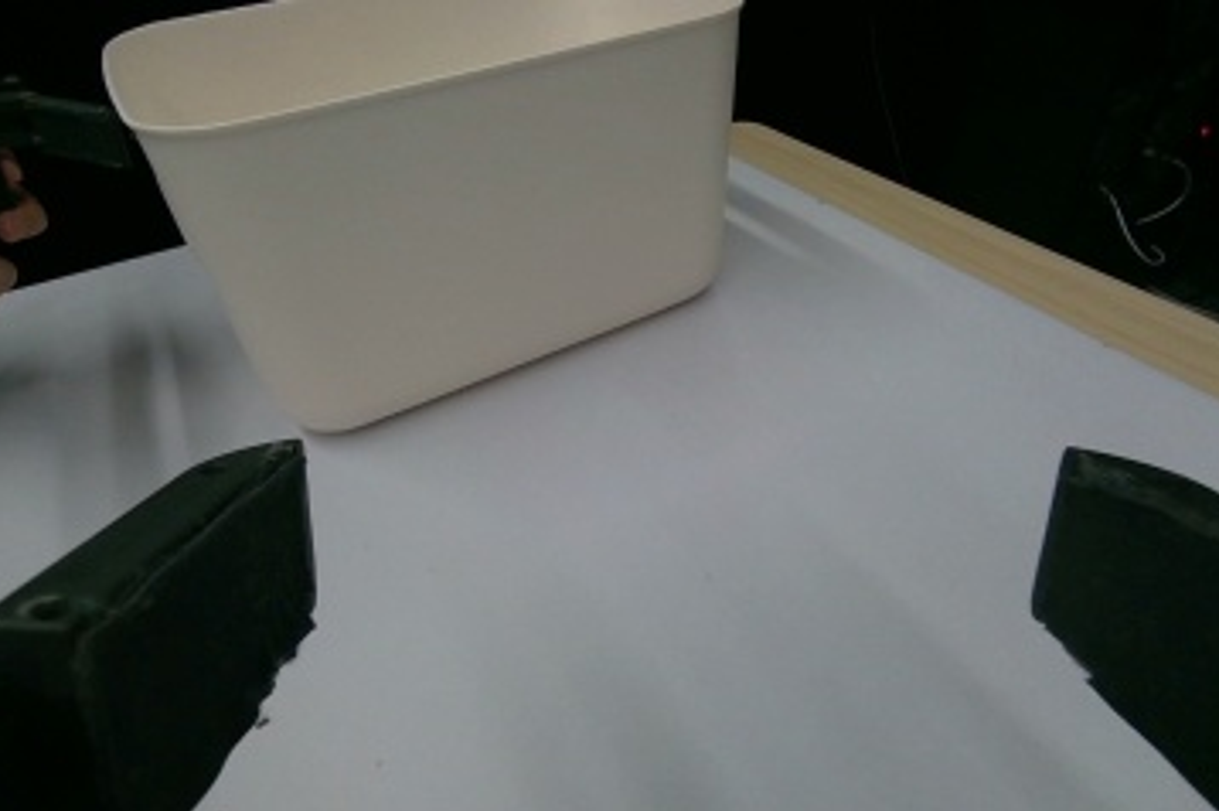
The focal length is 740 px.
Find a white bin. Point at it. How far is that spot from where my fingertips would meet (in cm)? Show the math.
Where the fingertips would meet: at (656, 451), depth ≈ 11.2 cm
White bin: at (437, 161), depth ≈ 28.0 cm
Forward = object depth - fingertip depth = 28.0 - 11.2 = 16.8 cm
Right of the fingertips ≈ -7.0 cm
Down from the fingertips ≈ -10.0 cm
Straight-line distance = √(forward² + right² + down²) = √(16.8² + (-7.0)² + (-10.0)²) = 20.8 cm
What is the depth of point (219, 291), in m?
0.286
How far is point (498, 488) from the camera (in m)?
0.314
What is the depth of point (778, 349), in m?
0.369
